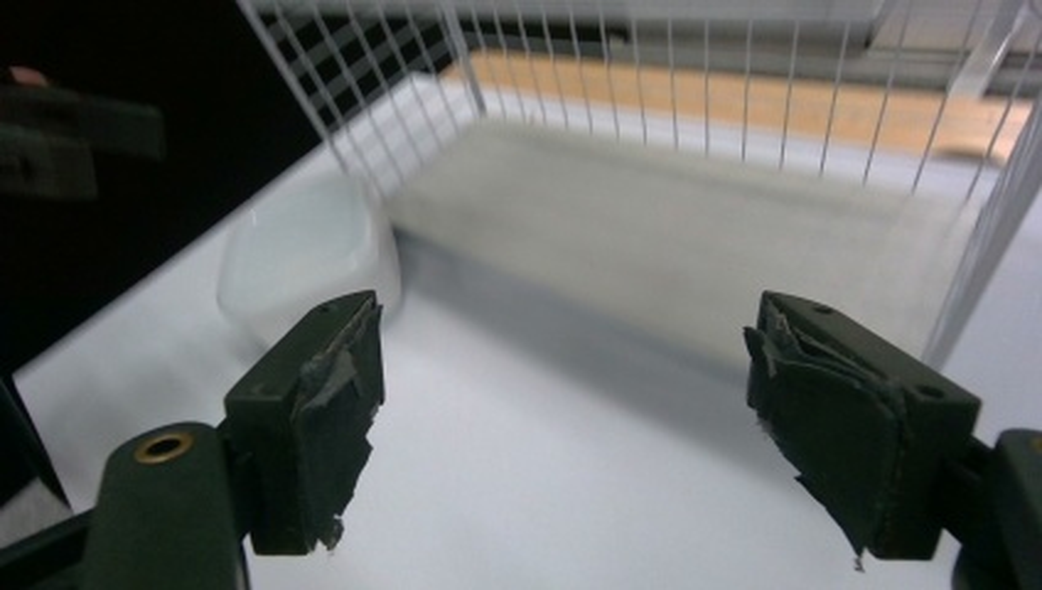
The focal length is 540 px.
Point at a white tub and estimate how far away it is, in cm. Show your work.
Location: (308, 251)
Opposite edges: (219, 279), (389, 229)
Apparent size = sqrt((389 - 219)^2 + (279 - 229)^2) = 177 px
Actual size ≈ 12.0 cm
Depth = focal length * actual size / apparent size = 540 * 12.0 / 177 = 36.6 cm
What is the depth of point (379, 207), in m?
0.394
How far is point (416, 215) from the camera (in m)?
0.432
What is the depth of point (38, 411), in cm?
41.7
